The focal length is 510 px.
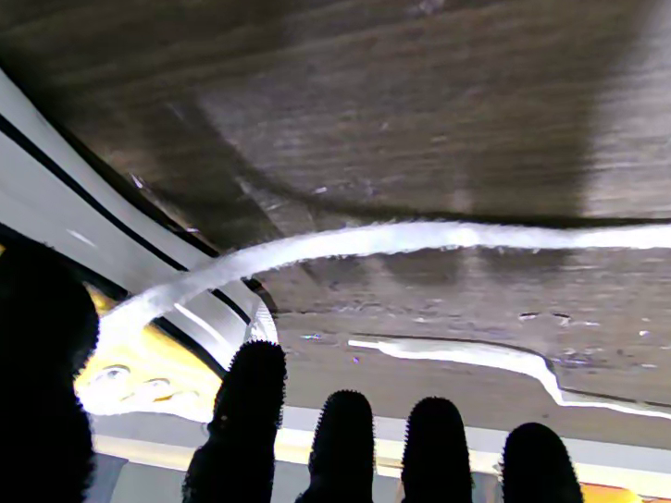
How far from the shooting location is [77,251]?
105 mm

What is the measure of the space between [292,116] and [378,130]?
0.016 m

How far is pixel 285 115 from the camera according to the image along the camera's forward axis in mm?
95

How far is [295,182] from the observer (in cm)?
11.4

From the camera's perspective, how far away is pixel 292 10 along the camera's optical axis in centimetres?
7.5

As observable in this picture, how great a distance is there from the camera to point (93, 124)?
0.344ft

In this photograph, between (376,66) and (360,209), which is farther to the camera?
(360,209)

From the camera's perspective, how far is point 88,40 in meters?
0.085

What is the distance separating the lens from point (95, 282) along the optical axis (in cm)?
11.0

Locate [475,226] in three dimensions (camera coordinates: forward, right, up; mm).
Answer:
(119, 32, 5)

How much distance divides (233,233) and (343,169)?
4.6 cm

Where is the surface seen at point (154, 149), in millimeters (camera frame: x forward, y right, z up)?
(110, -39, 22)

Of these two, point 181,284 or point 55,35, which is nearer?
point 55,35

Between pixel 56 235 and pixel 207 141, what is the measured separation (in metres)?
0.036

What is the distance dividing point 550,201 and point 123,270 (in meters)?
0.096

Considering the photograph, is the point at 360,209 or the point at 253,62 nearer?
the point at 253,62

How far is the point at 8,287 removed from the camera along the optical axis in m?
0.080

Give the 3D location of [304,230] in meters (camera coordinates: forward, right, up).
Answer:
(0.133, -0.008, 0.005)

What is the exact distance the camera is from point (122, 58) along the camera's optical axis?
88 millimetres

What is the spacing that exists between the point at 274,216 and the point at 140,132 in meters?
0.037
